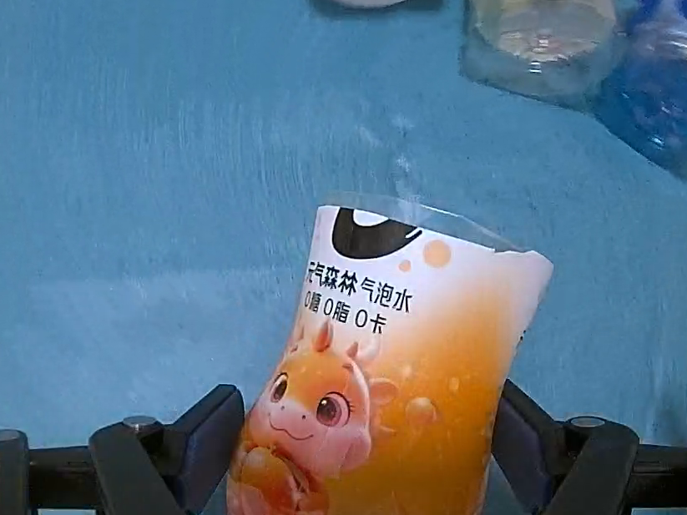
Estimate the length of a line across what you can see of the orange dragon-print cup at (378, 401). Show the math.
Real size ≈ 4.7 cm
Edges: (274, 371), (493, 434)
Apparent size = √((493 − 274)² + (434 − 371)²) = 228 px
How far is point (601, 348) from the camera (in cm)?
22.9
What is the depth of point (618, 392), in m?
0.225
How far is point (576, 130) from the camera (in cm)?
25.9
